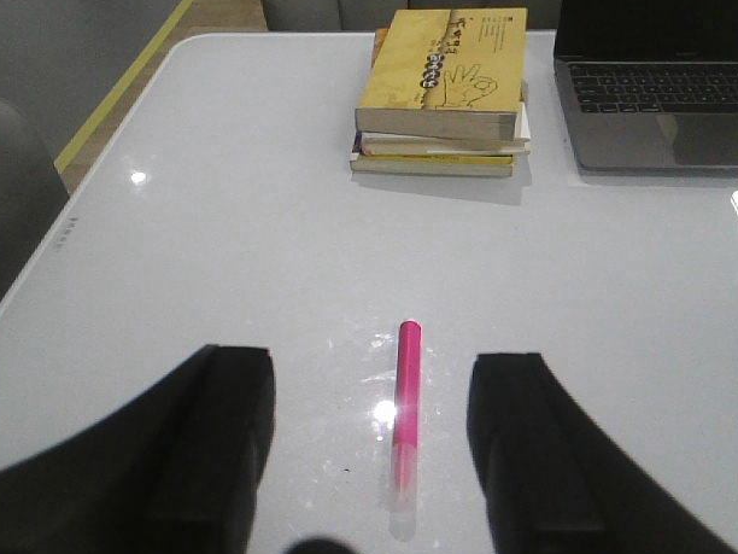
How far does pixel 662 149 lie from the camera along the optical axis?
21.77 inches

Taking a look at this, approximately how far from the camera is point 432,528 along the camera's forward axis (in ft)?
1.123

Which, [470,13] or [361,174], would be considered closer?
[361,174]

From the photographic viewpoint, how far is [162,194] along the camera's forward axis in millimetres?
560

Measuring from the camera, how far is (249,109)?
0.656 meters

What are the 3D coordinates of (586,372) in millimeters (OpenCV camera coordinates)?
(148, 65, 406)

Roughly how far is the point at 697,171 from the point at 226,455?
566 millimetres

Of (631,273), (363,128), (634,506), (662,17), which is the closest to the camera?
(634,506)

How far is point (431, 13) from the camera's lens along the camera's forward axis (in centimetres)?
65.2

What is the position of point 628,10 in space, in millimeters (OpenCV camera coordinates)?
(285, -292, 639)

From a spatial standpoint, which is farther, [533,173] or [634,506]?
[533,173]

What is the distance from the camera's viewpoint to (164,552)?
7.7cm

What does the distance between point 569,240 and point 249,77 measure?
0.430 m

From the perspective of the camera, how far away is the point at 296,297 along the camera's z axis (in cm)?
46.5

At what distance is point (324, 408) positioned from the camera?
39.7 cm

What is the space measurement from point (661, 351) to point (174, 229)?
1.323 feet

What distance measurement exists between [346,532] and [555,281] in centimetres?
24.3

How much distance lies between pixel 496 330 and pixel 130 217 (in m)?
0.339

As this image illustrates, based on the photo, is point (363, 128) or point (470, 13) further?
point (470, 13)

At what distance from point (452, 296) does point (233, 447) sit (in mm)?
380

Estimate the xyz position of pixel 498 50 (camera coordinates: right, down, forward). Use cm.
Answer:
(12.9, -22.5, 57.9)

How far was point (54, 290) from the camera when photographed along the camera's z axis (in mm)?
484

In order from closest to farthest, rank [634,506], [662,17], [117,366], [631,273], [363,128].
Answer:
[634,506] < [117,366] < [631,273] < [363,128] < [662,17]
